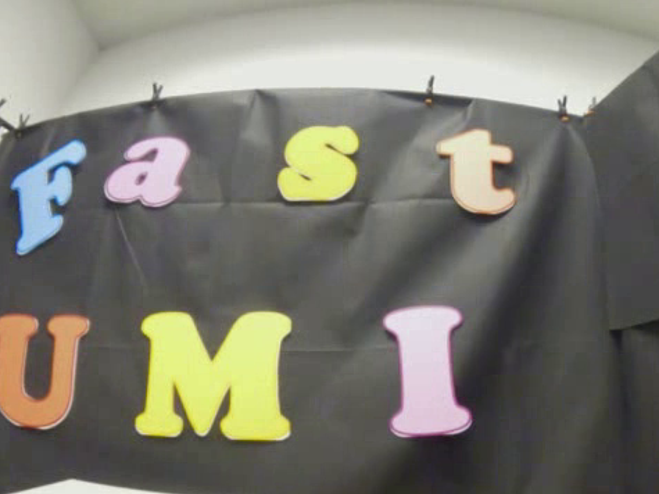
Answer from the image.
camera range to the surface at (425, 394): 0.827 metres
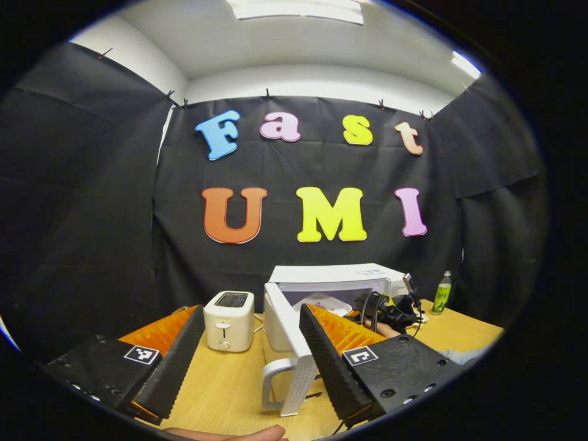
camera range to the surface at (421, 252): 0.899 metres
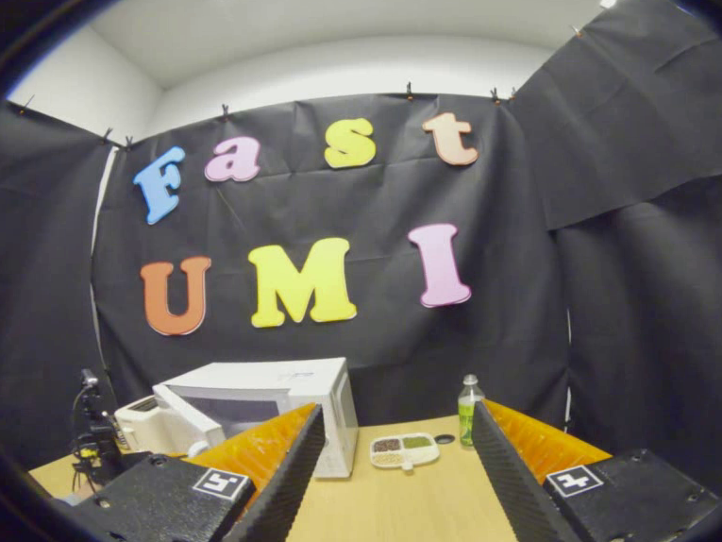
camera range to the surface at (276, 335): 0.937 metres
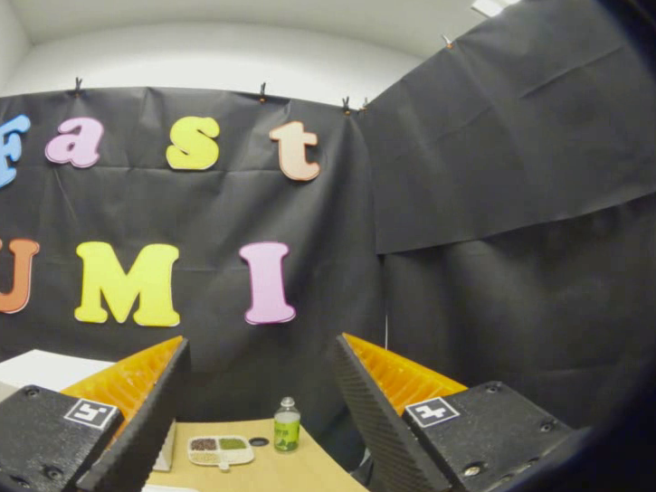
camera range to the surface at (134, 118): 0.783 metres
